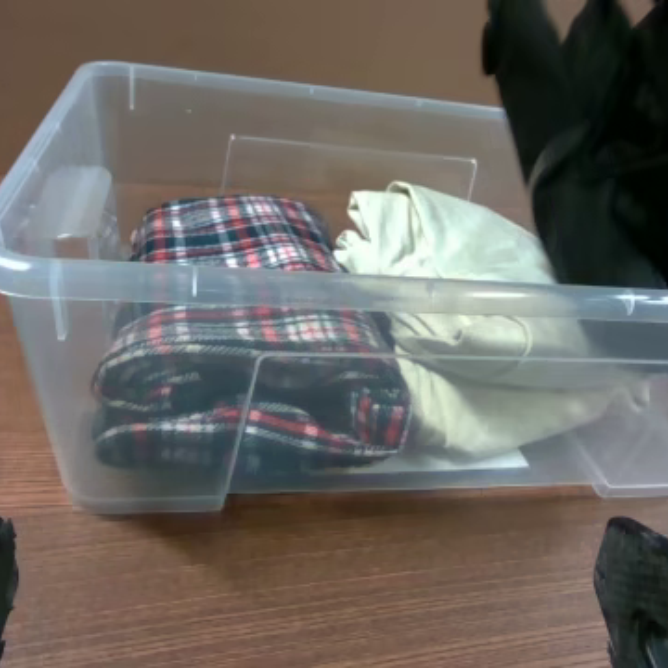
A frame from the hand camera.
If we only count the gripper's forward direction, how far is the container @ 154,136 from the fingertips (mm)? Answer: approx. 364 mm
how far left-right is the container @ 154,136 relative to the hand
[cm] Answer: left 10.9 cm
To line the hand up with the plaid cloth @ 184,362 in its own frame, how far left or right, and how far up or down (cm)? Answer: left 4.5 cm / down 3.2 cm
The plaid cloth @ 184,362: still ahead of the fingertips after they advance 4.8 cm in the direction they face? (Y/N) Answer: Y
